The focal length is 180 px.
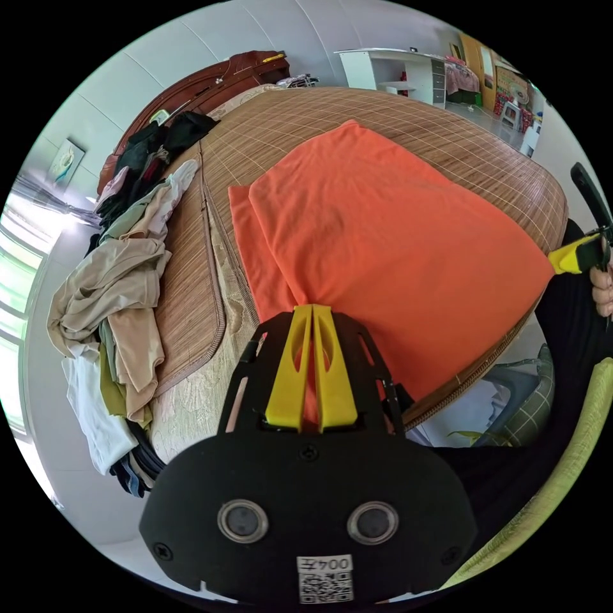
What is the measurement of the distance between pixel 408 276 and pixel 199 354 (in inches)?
12.98

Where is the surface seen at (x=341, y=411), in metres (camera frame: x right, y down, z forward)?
(0.013, 0.038, 0.063)

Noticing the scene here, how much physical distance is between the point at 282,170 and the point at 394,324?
14.76 inches

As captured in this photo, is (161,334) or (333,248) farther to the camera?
(161,334)

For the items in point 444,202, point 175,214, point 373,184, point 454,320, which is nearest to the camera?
point 454,320

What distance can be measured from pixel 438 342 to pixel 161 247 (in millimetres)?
626

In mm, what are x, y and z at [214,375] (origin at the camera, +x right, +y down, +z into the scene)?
(-138, 93, 235)

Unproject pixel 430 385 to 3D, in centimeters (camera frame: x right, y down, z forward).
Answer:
(12.1, 7.2, 14.5)

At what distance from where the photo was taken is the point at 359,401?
0.216 ft

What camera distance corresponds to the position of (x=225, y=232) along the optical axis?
347 mm

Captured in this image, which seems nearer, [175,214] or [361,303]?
[361,303]

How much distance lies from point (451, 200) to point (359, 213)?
147mm

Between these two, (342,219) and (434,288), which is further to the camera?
(342,219)

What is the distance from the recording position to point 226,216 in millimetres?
363

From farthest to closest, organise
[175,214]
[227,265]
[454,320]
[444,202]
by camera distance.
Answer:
[175,214] → [227,265] → [444,202] → [454,320]

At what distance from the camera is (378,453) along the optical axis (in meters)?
0.045

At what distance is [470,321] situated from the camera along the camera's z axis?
139 mm

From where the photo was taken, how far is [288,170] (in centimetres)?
30.9

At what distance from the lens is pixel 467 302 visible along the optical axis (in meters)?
0.144

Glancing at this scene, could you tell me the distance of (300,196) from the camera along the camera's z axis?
27.1 cm

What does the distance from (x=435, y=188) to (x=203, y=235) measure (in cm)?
49.1

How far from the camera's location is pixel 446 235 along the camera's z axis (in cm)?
17.3

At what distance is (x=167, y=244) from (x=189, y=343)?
0.386 m
